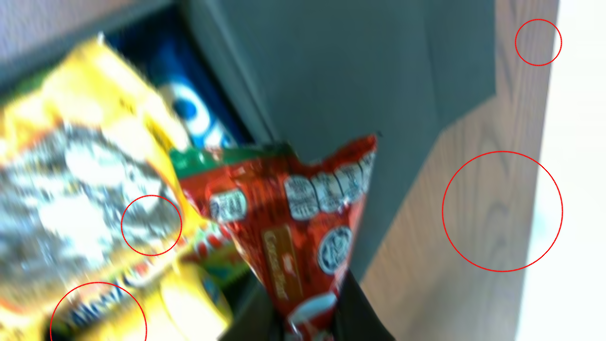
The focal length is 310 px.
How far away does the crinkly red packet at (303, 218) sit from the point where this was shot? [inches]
2.4 inches
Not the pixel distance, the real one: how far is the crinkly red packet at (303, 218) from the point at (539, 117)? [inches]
17.2 inches
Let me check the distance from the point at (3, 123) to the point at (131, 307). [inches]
5.0 inches
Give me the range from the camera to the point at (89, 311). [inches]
7.3 inches
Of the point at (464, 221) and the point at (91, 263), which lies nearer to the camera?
The point at (91, 263)
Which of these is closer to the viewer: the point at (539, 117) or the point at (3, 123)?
The point at (3, 123)
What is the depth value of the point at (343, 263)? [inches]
2.5 inches
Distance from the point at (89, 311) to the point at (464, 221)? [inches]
16.0 inches
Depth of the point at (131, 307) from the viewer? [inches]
7.3 inches
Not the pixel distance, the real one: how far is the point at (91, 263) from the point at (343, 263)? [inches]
5.7 inches
